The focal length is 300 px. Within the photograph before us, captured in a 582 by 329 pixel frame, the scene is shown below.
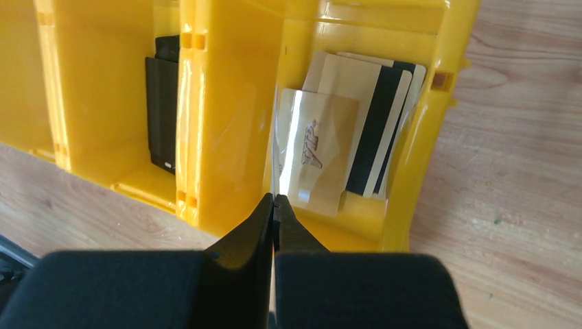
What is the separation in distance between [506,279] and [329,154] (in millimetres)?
138

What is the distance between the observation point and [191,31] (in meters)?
0.144

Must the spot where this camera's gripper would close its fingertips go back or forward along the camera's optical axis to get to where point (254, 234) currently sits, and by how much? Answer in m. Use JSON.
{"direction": "back", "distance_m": 0.057}

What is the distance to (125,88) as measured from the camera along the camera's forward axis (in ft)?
0.783

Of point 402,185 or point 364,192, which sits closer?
point 402,185

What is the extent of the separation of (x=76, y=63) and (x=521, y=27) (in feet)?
0.891

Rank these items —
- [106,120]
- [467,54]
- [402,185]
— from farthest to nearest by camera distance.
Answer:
1. [106,120]
2. [467,54]
3. [402,185]

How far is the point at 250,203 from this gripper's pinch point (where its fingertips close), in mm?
76

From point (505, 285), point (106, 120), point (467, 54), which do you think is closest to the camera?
point (467, 54)

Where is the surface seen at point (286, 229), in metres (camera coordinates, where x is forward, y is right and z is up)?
(0.096, -0.001, -0.022)

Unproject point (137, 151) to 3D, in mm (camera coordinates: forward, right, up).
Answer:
(263, -135, 10)

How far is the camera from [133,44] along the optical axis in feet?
0.768

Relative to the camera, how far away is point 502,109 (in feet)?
0.541

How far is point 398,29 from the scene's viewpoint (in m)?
0.173

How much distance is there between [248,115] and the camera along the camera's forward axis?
186 mm

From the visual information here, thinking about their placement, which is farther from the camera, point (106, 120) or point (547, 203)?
point (106, 120)

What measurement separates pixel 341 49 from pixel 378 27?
0.082ft

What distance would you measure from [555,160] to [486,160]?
1.25 inches

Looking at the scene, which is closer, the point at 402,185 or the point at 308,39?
the point at 402,185

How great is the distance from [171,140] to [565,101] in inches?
10.45

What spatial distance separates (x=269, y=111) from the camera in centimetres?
20.6

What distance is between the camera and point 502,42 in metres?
0.158

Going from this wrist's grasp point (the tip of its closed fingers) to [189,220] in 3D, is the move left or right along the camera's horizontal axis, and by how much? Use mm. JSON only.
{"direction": "left", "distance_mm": 53}

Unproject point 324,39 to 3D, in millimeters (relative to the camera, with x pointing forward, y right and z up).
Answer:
(191, 23, 80)

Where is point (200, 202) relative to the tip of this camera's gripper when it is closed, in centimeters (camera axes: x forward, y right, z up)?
(2.3, -4.5, -0.4)

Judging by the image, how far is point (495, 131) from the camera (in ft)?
0.555

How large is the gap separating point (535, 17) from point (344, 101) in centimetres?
10.5
